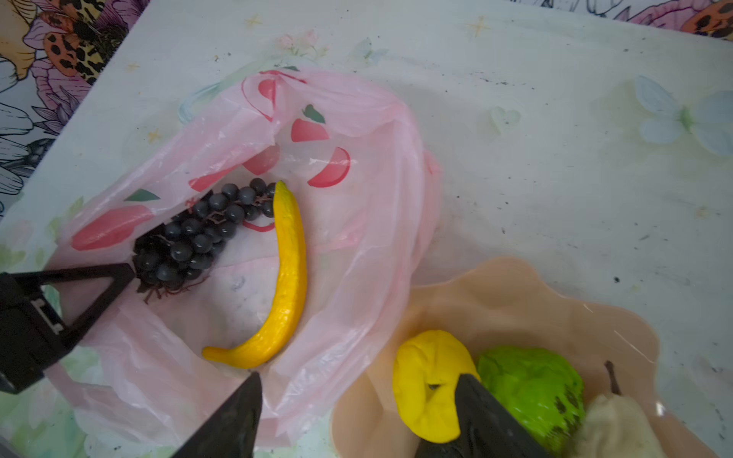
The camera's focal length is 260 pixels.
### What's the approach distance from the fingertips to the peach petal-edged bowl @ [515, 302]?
0.112 m

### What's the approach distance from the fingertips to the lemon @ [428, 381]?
0.054 m

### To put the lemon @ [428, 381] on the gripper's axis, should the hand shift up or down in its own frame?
down

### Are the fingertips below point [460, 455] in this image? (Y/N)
N

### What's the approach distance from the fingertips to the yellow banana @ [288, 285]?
0.152 m

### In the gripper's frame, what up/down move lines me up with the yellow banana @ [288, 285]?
down 0.067 m

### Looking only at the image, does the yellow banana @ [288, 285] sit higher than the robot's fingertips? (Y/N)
Y

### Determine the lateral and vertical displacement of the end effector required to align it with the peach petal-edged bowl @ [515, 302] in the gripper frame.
right 0.137 m, down 0.056 m

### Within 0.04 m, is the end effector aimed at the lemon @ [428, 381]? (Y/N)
N

